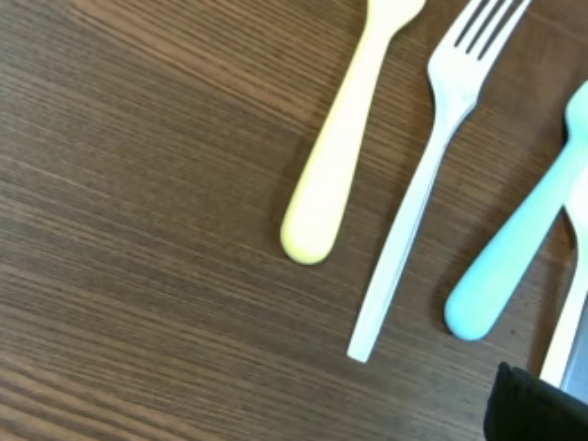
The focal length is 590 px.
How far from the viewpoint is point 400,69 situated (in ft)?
0.842

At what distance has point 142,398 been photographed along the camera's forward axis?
8.09 inches

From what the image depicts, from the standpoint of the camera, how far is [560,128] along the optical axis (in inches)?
11.23

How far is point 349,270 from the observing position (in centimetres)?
24.0

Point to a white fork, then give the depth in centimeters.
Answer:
(432, 155), 25.5 centimeters

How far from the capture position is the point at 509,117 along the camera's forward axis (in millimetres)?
275

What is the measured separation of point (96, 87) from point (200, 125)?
4.2 cm

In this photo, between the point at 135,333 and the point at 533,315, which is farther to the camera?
the point at 533,315

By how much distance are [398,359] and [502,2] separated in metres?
0.168

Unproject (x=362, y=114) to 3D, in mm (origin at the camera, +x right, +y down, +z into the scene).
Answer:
(27, -43, 241)

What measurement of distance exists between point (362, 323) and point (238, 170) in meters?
0.078

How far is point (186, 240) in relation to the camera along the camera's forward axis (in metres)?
0.216

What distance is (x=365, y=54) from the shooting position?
9.68 inches

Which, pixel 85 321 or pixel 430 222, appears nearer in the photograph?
pixel 85 321

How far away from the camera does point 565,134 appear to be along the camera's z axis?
0.286 metres

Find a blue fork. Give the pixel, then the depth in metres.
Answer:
(534, 224), 0.267 metres

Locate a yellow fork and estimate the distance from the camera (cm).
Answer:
(349, 98), 24.1 cm

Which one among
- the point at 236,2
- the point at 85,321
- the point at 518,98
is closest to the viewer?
the point at 85,321

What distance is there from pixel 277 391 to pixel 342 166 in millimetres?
90

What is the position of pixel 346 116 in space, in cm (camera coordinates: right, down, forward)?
(2.0, -4.2, 23.9)
